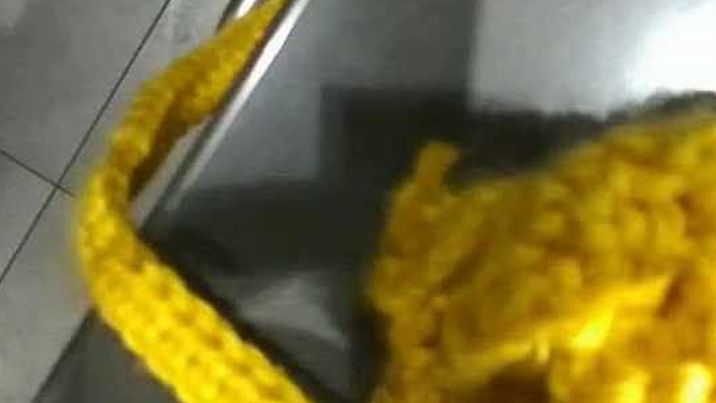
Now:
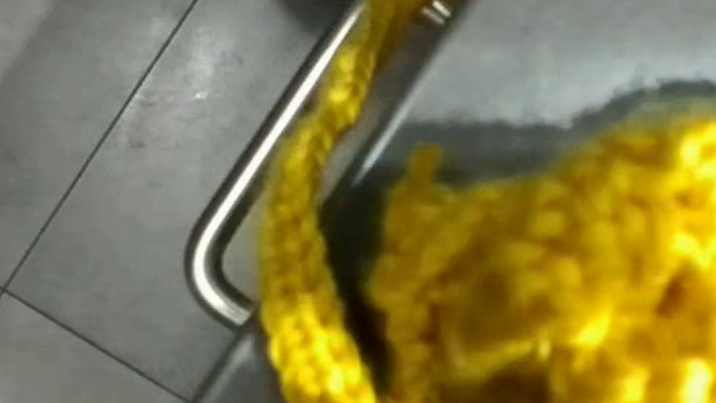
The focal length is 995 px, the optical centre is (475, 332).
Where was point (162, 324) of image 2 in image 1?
hidden
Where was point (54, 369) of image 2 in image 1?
hidden
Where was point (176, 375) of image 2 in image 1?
hidden
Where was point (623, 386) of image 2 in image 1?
moved
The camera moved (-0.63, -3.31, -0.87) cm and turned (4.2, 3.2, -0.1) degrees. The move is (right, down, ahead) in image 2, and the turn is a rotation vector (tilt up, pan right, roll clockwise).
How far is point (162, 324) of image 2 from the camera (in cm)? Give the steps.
Match in image 1: hidden, so can't triangulate
Estimated depth ≈ 106.6 cm
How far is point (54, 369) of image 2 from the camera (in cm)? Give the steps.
Match in image 1: hidden, so can't triangulate
Estimated depth ≈ 105.8 cm
